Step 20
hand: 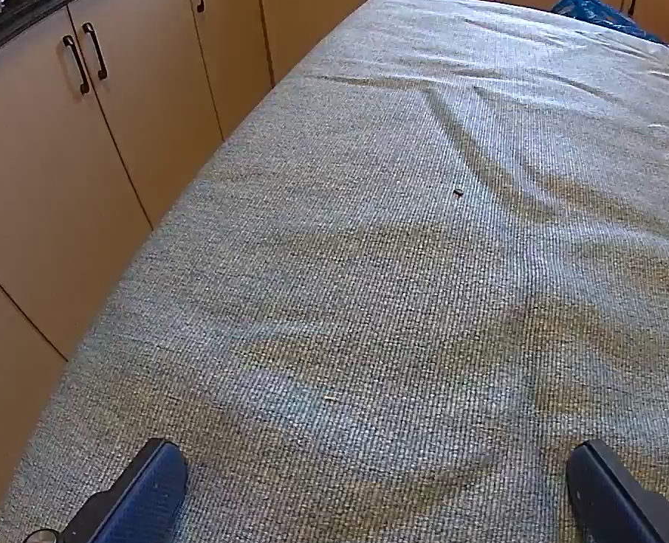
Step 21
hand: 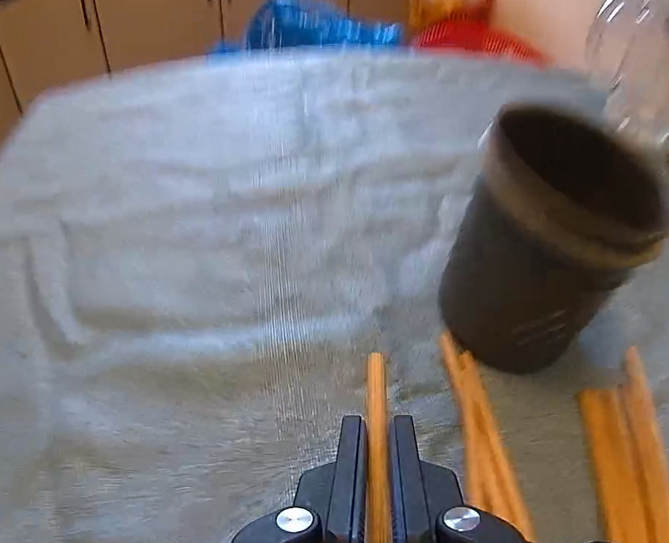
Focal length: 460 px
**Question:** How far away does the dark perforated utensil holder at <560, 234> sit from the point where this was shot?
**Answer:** 5.3 inches or so.

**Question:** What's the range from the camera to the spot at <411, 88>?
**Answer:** Somewhere near 15.1 inches.

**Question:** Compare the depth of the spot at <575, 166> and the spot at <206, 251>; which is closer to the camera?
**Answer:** It looks like the spot at <575, 166> is nearer.

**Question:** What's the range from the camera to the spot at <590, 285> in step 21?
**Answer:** About 5.8 inches from the camera.

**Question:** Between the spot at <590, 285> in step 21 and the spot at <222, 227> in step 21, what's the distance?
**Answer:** I'd say 7.7 inches.

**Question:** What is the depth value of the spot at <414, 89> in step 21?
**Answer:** It's 15.0 inches away.

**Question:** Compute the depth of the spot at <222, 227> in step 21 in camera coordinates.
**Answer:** I'd say 10.2 inches.

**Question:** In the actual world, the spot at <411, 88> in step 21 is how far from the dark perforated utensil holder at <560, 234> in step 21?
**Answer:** Best guess: 11.5 inches.

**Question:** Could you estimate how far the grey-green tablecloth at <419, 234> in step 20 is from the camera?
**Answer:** Around 6.3 inches.

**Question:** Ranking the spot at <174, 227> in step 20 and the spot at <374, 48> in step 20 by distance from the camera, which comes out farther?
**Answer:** The more distant is the spot at <374, 48> in step 20.

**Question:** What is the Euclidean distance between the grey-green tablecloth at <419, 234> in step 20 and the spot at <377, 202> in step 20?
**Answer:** Approximately 0.9 inches.

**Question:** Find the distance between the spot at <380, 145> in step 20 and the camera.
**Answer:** The depth is 7.8 inches.

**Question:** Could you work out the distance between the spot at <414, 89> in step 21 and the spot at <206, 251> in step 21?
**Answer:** It comes to 9.7 inches.

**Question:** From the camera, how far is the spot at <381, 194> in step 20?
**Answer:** It's roughly 6.9 inches from the lens.

